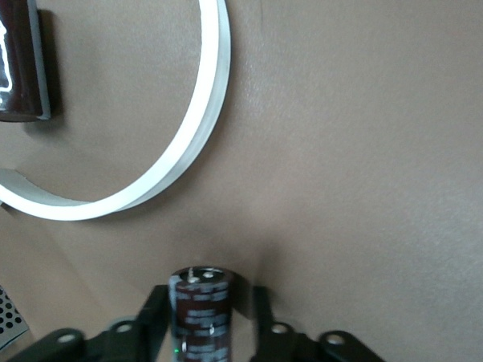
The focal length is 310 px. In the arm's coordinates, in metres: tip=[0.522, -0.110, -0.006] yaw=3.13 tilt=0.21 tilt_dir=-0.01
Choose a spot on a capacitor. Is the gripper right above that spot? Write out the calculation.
Capacitor: pixel (200, 324)
Spot straight below the gripper: (209, 313)
Gap right in the image ≈ 0.005 m, ignoring height (the point only appears left of the landing spot because of the viewpoint)
Gap up in the image ≈ 0.009 m, ignoring height (the point only appears below the landing spot because of the viewpoint)
Image right, in the arm's axes = (cos(yaw), sin(yaw)) = (cos(3.13), sin(3.13)) = (-1.000, 0.012)
Image up, in the arm's axes = (-sin(yaw), cos(yaw)) = (-0.012, -1.000)
Move = gap right * image right + gap up * image up = 0.005 * (-1.000, 0.012) + 0.009 * (-0.012, -1.000) = (-0.005, -0.009) m
Target = tip + move = (0.522, -0.110) + (-0.005, -0.009) = (0.517, -0.119) m
Distance to move = sqrt((-0.005)^2 + (-0.009)^2) = 0.010 m
Lined up (within 0.02 m)? 0.010 < 0.02, so yes
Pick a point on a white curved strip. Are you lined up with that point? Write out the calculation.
White curved strip: pixel (170, 172)
Spot straight below the gripper: (209, 313)
Gap right in the image ≈ -0.011 m
Gap up in the image ≈ 0.075 m
Image right, in the arm's axes = (cos(yaw), sin(yaw)) = (cos(3.13), sin(3.13)) = (-1.000, 0.012)
Image up, in the arm's axes = (-sin(yaw), cos(yaw)) = (-0.012, -1.000)
Move = gap right * image right + gap up * image up = -0.011 * (-1.000, 0.012) + 0.075 * (-0.012, -1.000) = (0.010, -0.075) m
Target = tip + move = (0.522, -0.110) + (0.010, -0.075) = (0.532, -0.185) m
Distance to move = sqrt(0.010^2 + (-0.075)^2) = 0.076 m
Lined up (within 0.02 m)? 0.076 >= 0.02, so no
